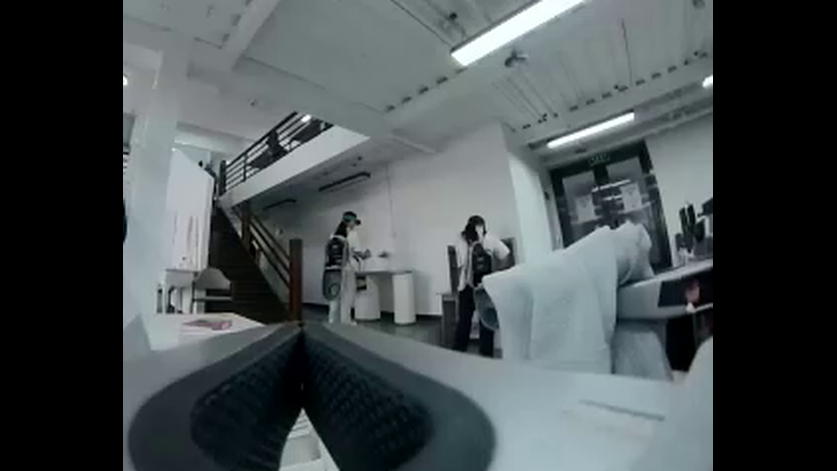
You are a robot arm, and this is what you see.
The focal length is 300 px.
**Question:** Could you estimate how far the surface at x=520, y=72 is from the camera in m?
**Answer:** 3.08 metres

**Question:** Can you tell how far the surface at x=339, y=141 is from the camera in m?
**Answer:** 3.98 metres

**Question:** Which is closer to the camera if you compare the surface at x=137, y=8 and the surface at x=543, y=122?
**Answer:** the surface at x=137, y=8

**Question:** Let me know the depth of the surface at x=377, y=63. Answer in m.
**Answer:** 2.55 metres

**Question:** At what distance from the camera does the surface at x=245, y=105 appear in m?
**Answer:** 6.04 metres

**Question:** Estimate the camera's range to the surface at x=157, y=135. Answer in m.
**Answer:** 1.37 metres

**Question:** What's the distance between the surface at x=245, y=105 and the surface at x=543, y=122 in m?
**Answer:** 6.52 metres

